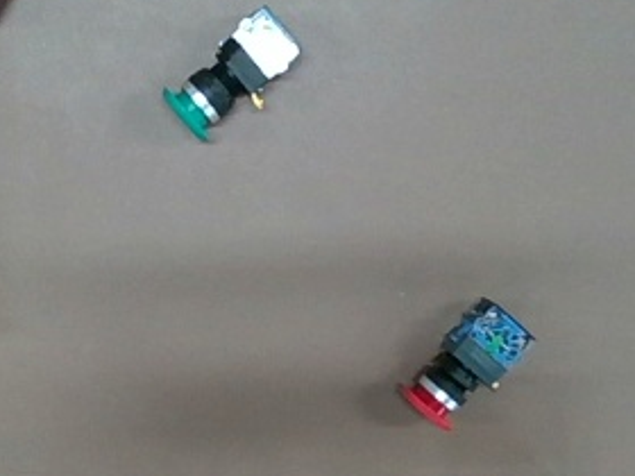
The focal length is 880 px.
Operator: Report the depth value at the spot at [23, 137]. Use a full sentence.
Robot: The camera sees the spot at [23, 137] at a depth of 0.517 m.
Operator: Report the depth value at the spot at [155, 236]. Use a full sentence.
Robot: The camera sees the spot at [155, 236] at a depth of 0.533 m.
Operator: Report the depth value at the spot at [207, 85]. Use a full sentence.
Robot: The camera sees the spot at [207, 85] at a depth of 0.496 m.
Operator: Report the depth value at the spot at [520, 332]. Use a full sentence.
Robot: The camera sees the spot at [520, 332] at a depth of 0.533 m.
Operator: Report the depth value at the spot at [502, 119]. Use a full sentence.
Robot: The camera sees the spot at [502, 119] at a depth of 0.540 m.
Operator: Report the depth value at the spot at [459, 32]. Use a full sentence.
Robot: The camera sees the spot at [459, 32] at a depth of 0.530 m.
